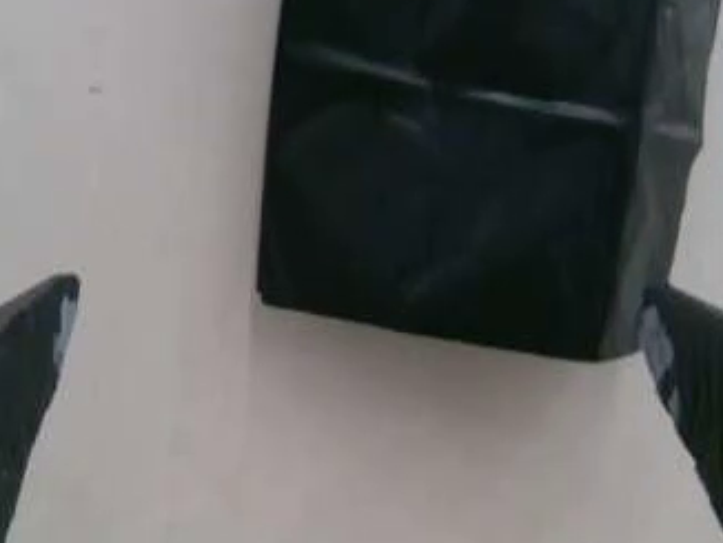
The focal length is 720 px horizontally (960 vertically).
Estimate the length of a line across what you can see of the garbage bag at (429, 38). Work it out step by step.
Actual size ≈ 28.2 cm
Opposite edges: (280, 22), (705, 68)
Size in the image = √((705 − 280)² + (68 − 22)²) = 427 px
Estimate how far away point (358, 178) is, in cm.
46.3
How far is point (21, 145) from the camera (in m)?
0.455
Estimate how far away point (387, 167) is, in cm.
46.1
